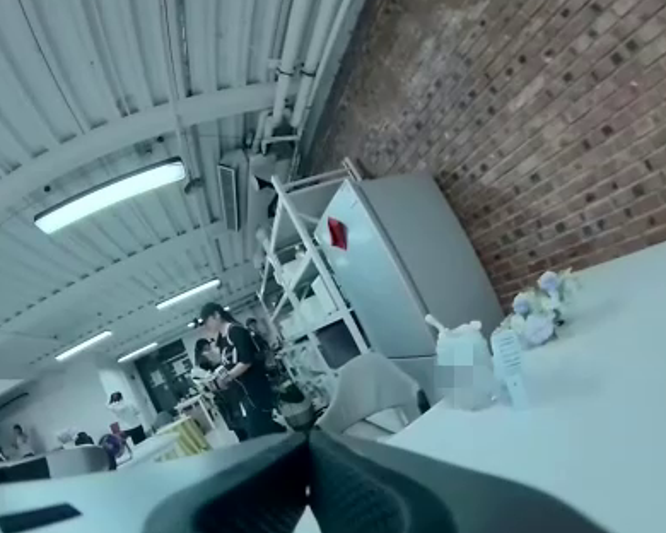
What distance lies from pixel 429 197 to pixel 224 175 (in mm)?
1924

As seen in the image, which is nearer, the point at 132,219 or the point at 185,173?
the point at 185,173

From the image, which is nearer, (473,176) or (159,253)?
(473,176)

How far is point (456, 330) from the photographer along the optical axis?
0.477m

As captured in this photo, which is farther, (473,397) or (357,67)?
(357,67)

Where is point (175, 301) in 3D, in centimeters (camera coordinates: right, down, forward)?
(-269.9, 54.5, 391.2)

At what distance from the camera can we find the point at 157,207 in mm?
2541

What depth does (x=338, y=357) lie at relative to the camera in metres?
2.147

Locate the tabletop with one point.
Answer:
(649, 359)

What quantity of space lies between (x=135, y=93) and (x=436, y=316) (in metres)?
2.342

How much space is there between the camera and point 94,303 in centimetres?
310.4

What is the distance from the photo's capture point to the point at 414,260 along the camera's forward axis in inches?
44.45

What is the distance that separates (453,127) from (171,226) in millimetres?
3202

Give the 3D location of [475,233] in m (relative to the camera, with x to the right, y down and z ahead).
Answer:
(0.790, -0.198, 1.363)

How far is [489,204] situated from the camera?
1238 mm

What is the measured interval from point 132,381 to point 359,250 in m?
5.058

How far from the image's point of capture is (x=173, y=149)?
6.550 ft

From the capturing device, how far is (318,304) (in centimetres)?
214.4
